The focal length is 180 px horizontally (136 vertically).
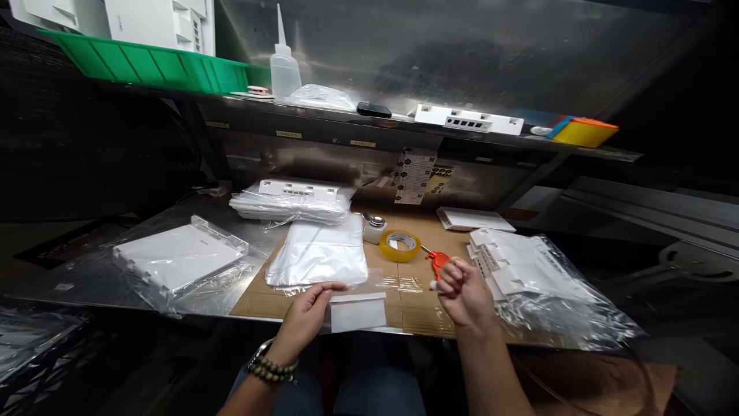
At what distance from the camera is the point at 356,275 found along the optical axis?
0.428 meters

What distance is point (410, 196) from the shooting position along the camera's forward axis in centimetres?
61.3

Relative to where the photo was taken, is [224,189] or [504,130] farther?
[224,189]

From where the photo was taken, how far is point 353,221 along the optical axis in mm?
607

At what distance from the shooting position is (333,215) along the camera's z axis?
20.34 inches

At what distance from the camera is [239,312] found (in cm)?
34.3

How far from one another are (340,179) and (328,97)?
1.123 feet

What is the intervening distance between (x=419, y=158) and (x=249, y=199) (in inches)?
20.10

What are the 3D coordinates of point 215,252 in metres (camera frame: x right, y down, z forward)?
(-0.358, 0.136, 0.427)

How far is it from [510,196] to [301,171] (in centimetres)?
81.7

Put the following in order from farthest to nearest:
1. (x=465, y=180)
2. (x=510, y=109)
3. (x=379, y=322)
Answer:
(x=465, y=180), (x=510, y=109), (x=379, y=322)

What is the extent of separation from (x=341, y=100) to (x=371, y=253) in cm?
48.9

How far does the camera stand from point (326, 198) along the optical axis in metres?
0.532

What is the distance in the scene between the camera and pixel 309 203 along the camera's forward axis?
0.519m

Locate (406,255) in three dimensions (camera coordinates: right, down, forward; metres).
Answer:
(0.110, 0.167, 0.497)

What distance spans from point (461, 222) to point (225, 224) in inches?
30.49

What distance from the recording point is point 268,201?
0.503 metres

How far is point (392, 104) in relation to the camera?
469mm

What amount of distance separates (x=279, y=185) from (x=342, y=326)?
1.563 ft

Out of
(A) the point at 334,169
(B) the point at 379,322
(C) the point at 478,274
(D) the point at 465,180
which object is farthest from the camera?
(A) the point at 334,169

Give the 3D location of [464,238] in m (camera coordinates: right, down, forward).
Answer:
(0.328, 0.130, 0.607)

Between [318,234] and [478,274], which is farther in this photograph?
[318,234]
